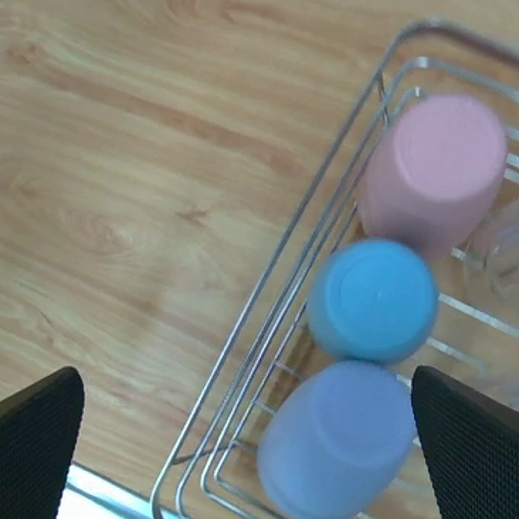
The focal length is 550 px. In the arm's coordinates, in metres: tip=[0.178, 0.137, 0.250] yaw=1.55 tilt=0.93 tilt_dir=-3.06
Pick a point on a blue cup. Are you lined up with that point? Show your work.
Blue cup: pixel (373, 298)
Where the gripper would land if lowered vertically: (301, 352)
Offset right in the picture ~ 0.042 m
Offset up in the picture ~ 0.029 m
Picture right, in the arm's axes = (cos(yaw), sin(yaw)) = (cos(1.55), sin(1.55)) = (0.021, 1.000)
Picture up, in the arm's axes = (-sin(yaw), cos(yaw)) = (-1.000, 0.021)
Move = offset right * picture right + offset up * picture up = 0.042 * (0.021, 1.000) + 0.029 * (-1.000, 0.021) = (-0.028, 0.043) m
Goal = tip + move = (0.178, 0.137) + (-0.028, 0.043) = (0.150, 0.180) m
Distance to move = sqrt((-0.028)**2 + 0.043**2) = 0.051 m
Lined up (within 0.02 m)? 0.051 >= 0.02, so no
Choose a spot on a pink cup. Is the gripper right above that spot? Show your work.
Pink cup: pixel (433, 177)
Where the gripper would land if lowered vertically: (301, 352)
Offset right in the picture ~ 0.070 m
Offset up in the picture ~ 0.084 m
Picture right, in the arm's axes = (cos(yaw), sin(yaw)) = (cos(1.55), sin(1.55)) = (0.021, 1.000)
Picture up, in the arm's axes = (-sin(yaw), cos(yaw)) = (-1.000, 0.021)
Move = offset right * picture right + offset up * picture up = 0.070 * (0.021, 1.000) + 0.084 * (-1.000, 0.021) = (-0.083, 0.072) m
Goal = tip + move = (0.178, 0.137) + (-0.083, 0.072) = (0.095, 0.209) m
Distance to move = sqrt((-0.083)**2 + 0.072**2) = 0.110 m
Lined up (within 0.02 m)? 0.110 >= 0.02, so no
